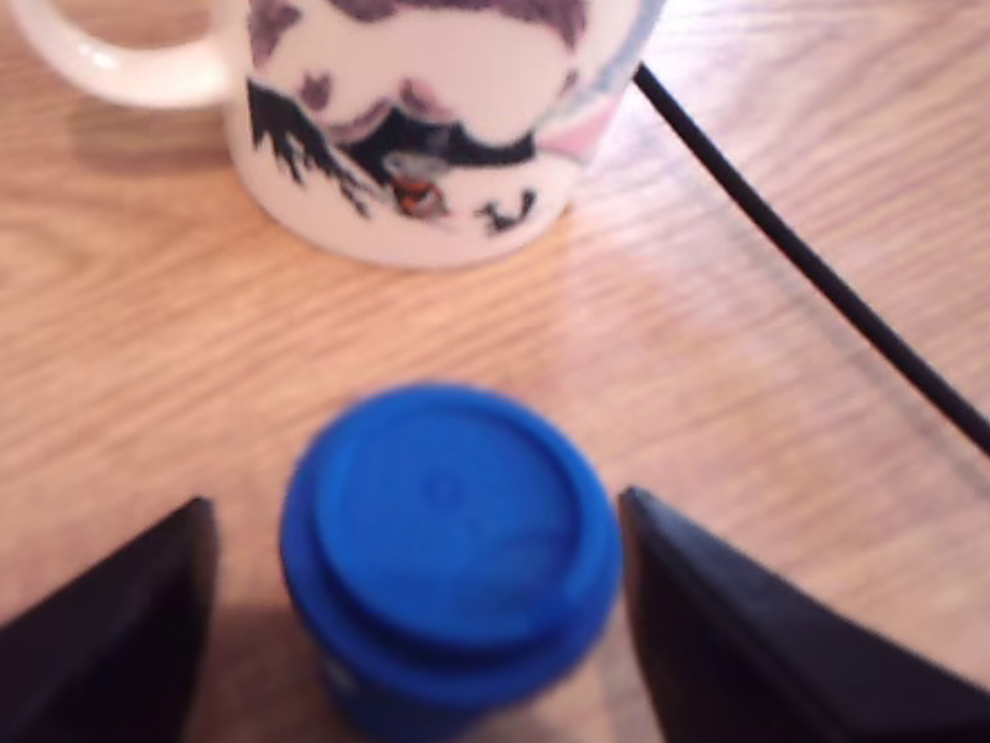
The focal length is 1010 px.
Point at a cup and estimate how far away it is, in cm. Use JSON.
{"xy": [451, 558], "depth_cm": 10.3}
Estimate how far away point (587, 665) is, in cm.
14.2
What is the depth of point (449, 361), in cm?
17.3
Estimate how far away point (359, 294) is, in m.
0.181
